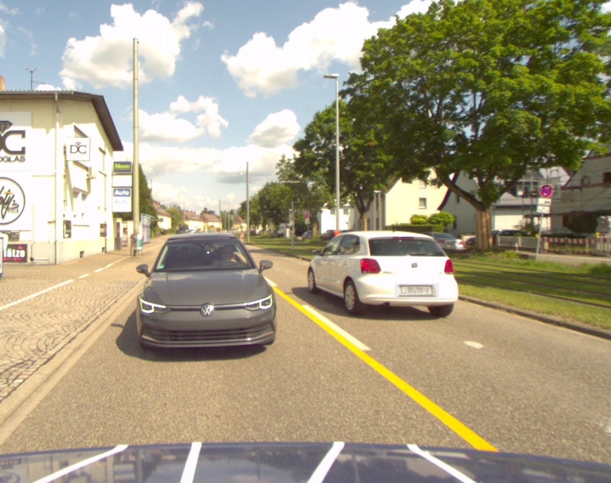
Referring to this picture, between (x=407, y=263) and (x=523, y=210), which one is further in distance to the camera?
(x=523, y=210)

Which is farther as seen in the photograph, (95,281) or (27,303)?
(95,281)

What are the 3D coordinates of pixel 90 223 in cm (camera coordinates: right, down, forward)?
(-1137, -91, 2020)

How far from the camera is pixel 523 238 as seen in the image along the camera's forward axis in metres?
35.5

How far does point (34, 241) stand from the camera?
15472mm

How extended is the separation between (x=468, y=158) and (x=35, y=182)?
858 inches

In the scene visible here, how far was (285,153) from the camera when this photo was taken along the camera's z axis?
5804 cm

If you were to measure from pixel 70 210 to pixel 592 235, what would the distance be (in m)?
31.6

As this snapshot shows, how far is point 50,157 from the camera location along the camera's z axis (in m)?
15.6

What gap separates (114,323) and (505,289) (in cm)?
1071

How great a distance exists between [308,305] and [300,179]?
152ft

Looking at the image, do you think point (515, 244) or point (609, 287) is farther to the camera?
point (515, 244)

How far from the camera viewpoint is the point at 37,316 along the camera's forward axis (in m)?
6.95

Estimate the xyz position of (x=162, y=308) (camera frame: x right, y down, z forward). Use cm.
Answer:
(-168, 79, 465)

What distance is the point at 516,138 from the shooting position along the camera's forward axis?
23.1 meters

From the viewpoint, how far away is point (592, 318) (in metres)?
9.49

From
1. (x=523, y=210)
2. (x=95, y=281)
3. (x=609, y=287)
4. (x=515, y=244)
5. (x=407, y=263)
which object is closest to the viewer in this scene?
(x=407, y=263)

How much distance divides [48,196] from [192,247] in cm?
1269

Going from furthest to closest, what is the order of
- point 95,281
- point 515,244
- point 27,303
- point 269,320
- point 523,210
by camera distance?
point 523,210
point 515,244
point 95,281
point 27,303
point 269,320

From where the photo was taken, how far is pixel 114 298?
31.1ft

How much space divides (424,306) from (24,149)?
16.5m

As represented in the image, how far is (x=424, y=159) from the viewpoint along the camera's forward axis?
87.1ft

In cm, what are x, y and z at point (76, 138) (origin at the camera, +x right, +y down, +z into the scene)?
(-1078, -484, 1771)
